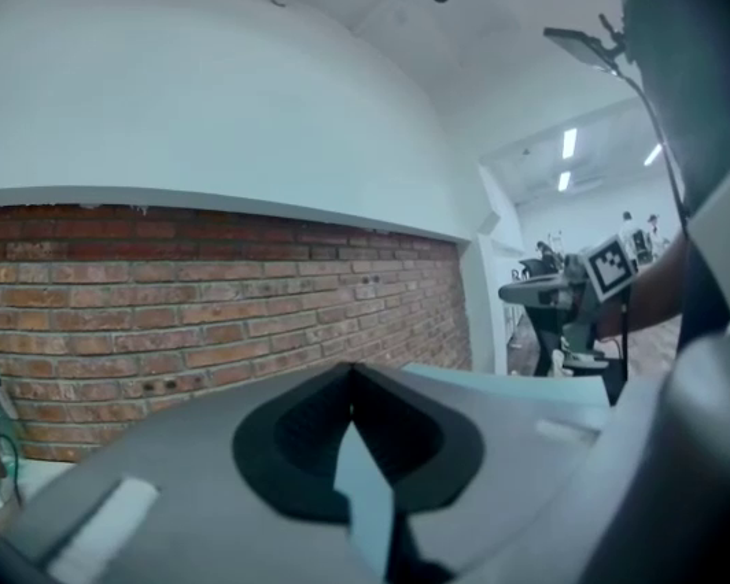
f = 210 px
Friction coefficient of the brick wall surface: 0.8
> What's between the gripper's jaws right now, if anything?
A thin, pale blue-white pointed piece appears to be between the dark jaws.
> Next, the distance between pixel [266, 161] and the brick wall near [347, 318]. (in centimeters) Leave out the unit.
58.6
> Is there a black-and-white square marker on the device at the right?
Yes, there's a black-and-white square marker on it.
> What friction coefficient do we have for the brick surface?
0.8
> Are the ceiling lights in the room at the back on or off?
On.
